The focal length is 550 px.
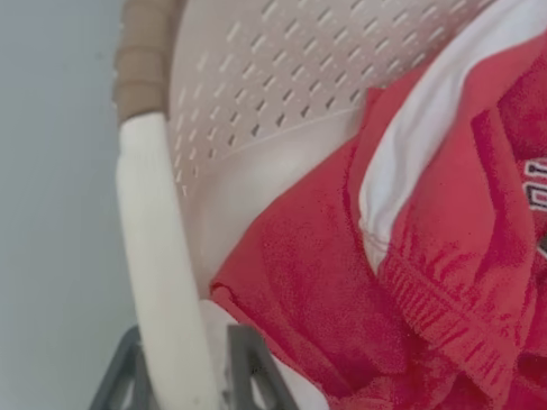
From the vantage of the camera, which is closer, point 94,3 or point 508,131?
point 508,131

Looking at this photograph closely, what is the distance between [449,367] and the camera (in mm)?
191

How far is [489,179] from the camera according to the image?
0.20 m

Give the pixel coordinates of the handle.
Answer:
[152, 209]

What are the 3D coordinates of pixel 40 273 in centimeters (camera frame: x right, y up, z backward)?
(-10.6, -3.1, -24.1)

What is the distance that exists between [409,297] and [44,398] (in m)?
0.16

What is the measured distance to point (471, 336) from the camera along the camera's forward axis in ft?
0.61

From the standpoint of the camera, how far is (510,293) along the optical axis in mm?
187

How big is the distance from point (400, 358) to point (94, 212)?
147mm

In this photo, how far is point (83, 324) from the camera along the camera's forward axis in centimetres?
24.0

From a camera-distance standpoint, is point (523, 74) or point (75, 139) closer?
point (523, 74)

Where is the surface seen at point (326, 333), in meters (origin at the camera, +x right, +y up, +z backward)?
(0.019, -0.047, -0.205)

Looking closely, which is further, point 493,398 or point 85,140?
point 85,140

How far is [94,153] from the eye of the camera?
25.6 centimetres

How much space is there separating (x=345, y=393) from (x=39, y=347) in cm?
13.5

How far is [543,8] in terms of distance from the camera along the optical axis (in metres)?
0.20

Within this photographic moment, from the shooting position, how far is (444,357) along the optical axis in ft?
0.62

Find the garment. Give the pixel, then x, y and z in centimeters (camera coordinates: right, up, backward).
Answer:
[475, 275], at (6.5, -2.4, -18.8)
